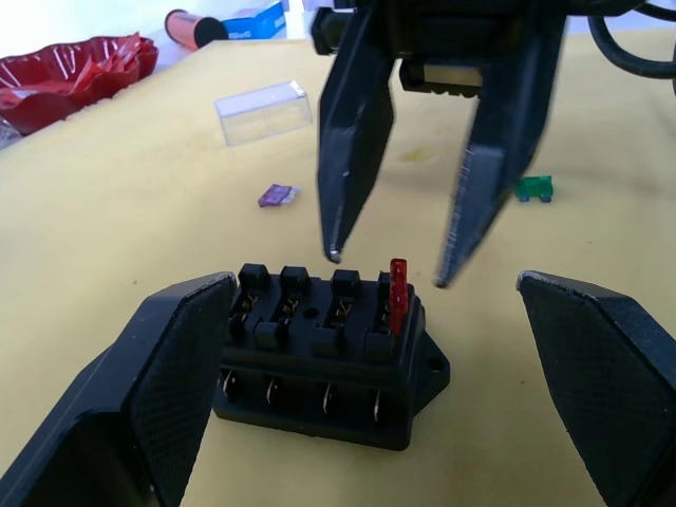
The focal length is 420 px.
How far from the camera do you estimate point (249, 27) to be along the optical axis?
592 mm

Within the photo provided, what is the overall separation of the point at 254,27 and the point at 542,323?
61.8cm

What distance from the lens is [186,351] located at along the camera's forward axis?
0.072 m

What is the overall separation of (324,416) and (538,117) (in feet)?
0.335

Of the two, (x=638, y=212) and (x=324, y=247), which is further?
(x=638, y=212)

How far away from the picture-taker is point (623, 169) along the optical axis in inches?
8.34

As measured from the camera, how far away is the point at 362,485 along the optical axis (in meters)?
0.116

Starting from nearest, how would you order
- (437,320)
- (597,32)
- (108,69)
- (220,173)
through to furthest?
(437,320) → (597,32) → (220,173) → (108,69)

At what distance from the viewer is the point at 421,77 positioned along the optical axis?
132mm

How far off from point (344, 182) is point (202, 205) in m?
0.158

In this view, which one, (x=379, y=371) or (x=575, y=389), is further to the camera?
(x=379, y=371)

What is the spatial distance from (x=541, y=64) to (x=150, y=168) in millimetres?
269

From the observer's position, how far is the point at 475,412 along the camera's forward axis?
127 millimetres

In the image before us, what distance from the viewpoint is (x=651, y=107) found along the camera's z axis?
0.256 m

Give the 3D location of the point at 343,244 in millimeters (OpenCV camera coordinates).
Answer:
(3, 0, 118)

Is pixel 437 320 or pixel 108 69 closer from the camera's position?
pixel 437 320

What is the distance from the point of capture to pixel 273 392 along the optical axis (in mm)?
132

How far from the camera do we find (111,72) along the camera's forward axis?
444mm

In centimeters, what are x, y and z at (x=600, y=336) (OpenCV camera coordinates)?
(4.6, 1.6, 7.1)

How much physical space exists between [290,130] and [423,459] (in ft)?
0.815

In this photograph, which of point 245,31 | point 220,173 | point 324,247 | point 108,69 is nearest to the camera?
point 324,247

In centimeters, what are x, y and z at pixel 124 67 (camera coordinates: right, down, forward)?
(-24.3, -20.4, 47.8)
